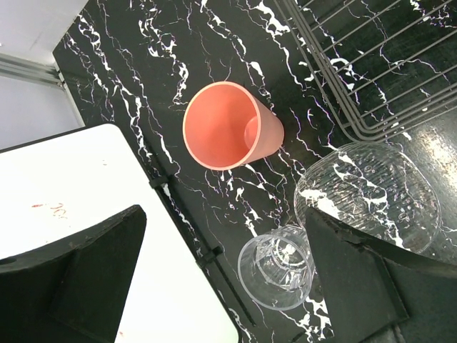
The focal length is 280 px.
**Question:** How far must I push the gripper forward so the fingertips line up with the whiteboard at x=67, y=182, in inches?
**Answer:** 6.7 inches along the approach axis.

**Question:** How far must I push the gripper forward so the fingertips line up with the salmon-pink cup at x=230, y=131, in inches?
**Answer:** 8.0 inches along the approach axis.

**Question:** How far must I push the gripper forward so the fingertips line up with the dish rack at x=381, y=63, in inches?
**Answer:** 8.8 inches along the approach axis.

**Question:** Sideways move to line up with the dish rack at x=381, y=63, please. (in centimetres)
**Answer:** 17.6 centimetres right, approximately.

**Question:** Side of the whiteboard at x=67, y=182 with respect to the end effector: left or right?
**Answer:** Confirmed: left.

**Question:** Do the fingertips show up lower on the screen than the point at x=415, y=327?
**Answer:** No.

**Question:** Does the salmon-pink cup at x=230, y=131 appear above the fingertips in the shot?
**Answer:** Yes.

